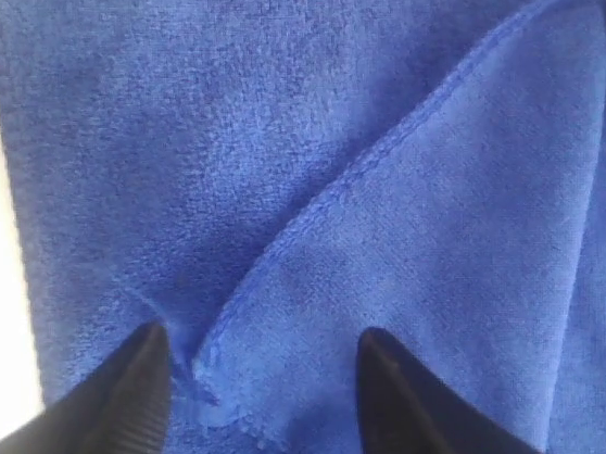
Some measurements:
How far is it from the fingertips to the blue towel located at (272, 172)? 2.1 in.
